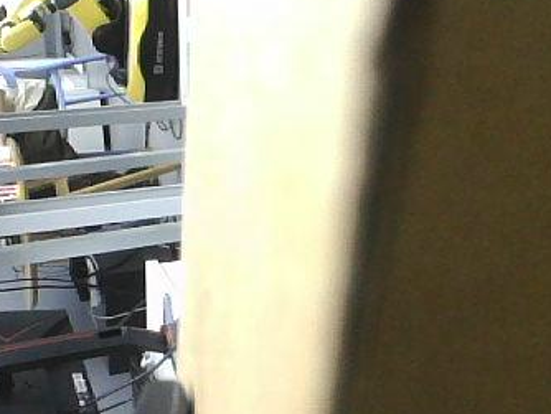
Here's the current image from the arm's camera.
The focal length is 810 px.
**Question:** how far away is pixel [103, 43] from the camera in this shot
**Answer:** 3.34 m.

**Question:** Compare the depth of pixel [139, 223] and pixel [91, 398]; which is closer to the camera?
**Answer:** Pixel [91, 398].

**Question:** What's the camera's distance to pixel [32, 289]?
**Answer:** 2.37 m.

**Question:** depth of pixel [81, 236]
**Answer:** 2.16 m.

